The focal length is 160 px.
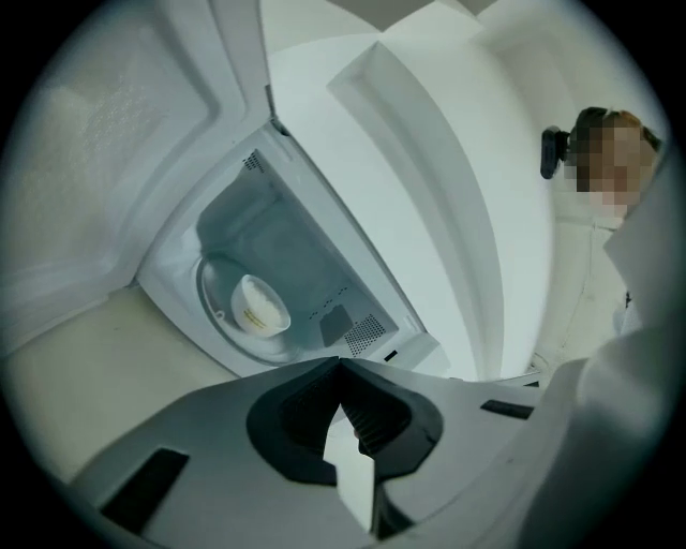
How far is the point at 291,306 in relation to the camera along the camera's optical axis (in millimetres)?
421

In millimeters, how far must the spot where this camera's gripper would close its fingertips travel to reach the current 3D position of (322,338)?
225

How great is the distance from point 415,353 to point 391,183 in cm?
46.8

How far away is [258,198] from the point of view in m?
0.28

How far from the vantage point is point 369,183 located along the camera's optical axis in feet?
1.43

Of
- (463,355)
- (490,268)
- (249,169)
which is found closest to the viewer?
(249,169)

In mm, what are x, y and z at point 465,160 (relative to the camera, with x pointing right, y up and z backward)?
(359, 332, -343)

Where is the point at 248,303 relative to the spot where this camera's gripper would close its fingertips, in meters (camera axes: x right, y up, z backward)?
(-0.119, 0.018, -0.065)

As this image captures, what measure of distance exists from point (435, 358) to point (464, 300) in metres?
0.69

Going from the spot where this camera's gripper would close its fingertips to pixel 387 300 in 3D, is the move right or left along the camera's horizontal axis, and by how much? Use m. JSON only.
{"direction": "right", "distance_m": 0.048}

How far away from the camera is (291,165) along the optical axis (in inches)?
5.03

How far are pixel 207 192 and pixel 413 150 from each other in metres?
0.60

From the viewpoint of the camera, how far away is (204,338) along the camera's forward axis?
0.497 ft

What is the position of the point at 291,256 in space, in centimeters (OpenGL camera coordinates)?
(-12.9, 4.4, -39.7)

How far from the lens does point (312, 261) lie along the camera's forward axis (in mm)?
416

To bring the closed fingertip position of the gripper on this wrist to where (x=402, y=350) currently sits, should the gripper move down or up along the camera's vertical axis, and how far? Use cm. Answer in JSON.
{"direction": "down", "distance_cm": 6.2}

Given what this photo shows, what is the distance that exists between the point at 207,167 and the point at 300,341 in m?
0.33

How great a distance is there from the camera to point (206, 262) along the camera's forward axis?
0.688 ft

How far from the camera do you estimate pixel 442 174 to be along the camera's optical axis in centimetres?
45.2

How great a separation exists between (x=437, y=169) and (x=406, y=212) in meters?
0.20

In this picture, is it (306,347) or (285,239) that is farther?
(285,239)

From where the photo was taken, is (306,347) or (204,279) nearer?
(204,279)

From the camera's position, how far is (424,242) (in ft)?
1.77

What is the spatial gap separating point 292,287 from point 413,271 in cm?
41.4

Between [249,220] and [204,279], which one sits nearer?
[204,279]

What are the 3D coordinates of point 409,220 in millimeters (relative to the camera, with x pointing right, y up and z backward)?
(227, 180, -502)

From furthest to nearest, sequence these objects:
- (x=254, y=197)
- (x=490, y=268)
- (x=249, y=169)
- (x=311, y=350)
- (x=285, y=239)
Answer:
(x=490, y=268)
(x=285, y=239)
(x=311, y=350)
(x=254, y=197)
(x=249, y=169)
